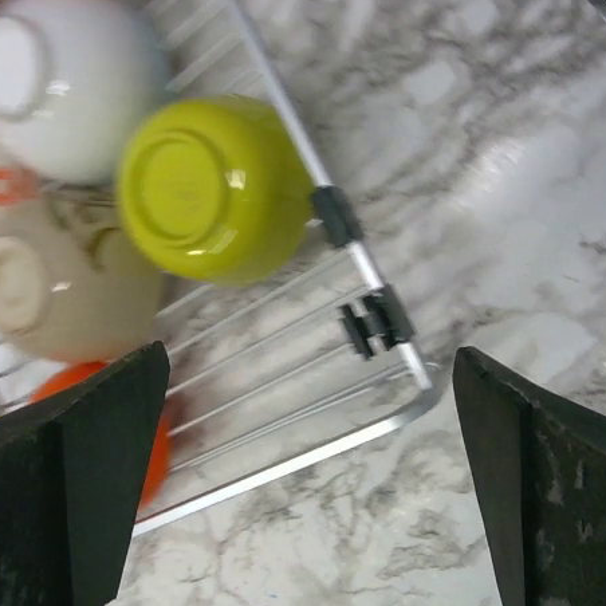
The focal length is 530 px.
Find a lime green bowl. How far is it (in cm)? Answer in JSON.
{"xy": [215, 187], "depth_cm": 26.4}
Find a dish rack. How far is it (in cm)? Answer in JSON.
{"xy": [299, 366], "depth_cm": 36.3}
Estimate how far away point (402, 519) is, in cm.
35.1
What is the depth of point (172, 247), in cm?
27.8
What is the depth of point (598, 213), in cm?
29.5
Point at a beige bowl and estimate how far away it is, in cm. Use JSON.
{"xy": [63, 286], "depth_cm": 29.1}
